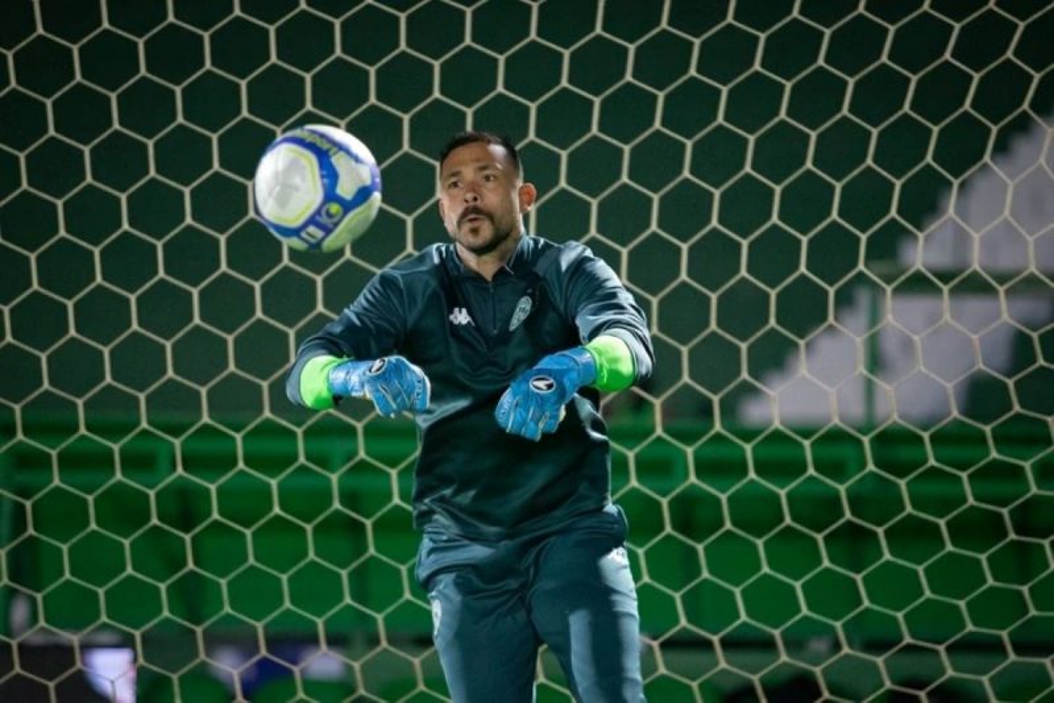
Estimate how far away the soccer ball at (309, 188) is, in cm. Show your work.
Edge pixels: (252, 188), (382, 188)
Physical size: about 21.8 cm
Size in the image = 382 - 252 = 130 px
Focal length: about 11840 px
Depth = focal length * physical size / size in the image = 11840 * 21.8 / 130 = 1985.5 cm
